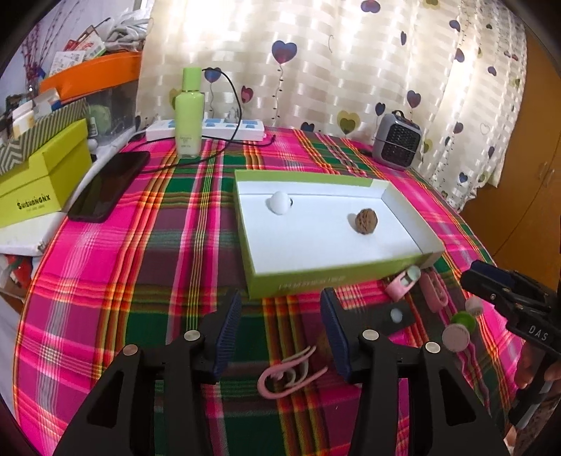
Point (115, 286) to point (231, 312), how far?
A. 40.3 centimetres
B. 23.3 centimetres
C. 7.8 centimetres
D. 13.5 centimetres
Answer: D
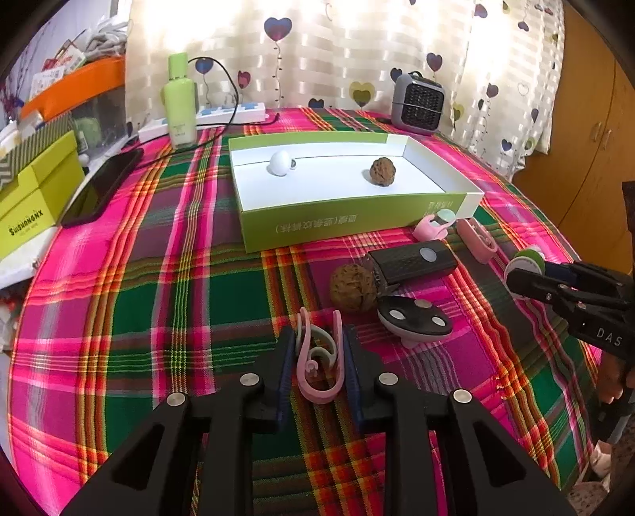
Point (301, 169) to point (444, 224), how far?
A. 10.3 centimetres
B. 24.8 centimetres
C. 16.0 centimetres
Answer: C
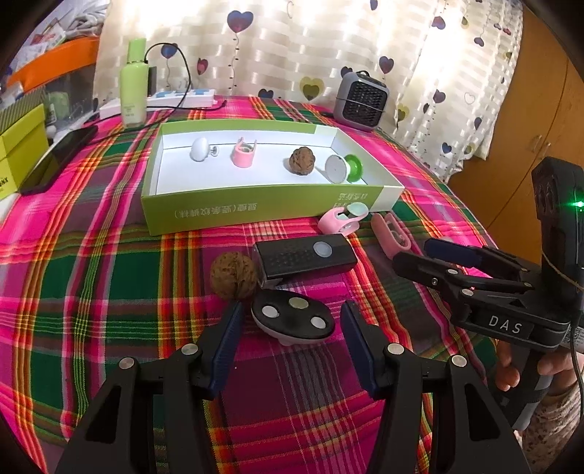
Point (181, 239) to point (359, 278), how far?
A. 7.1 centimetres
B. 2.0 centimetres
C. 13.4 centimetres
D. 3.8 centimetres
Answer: C
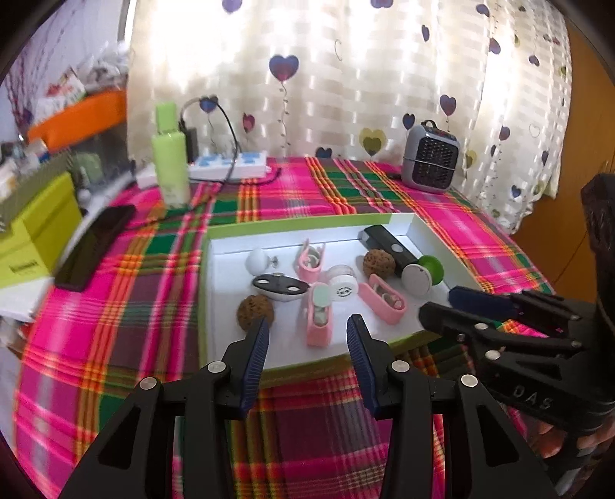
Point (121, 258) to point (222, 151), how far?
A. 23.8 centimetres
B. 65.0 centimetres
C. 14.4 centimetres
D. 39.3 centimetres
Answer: D
